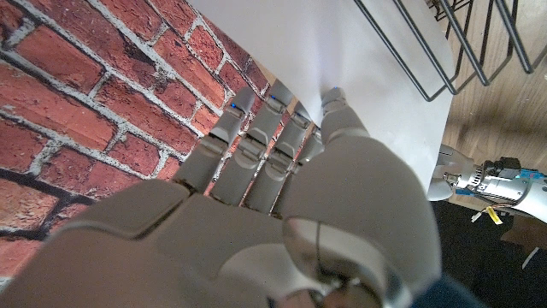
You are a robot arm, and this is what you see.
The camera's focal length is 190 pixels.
How far off is the file holder seen at (468, 53) from whoever took this picture? Roughly is fine. 14 cm
How much distance lies between the surface at (478, 189) and the file holder seen at (468, 53), point to point? Roughly is fine. 37 cm
How far from the camera would you say the surface at (164, 129) is? Roughly is fine. 42 cm
Compute the depth of the surface at (485, 11) in camera coordinates. Roughly is fine. 26 cm
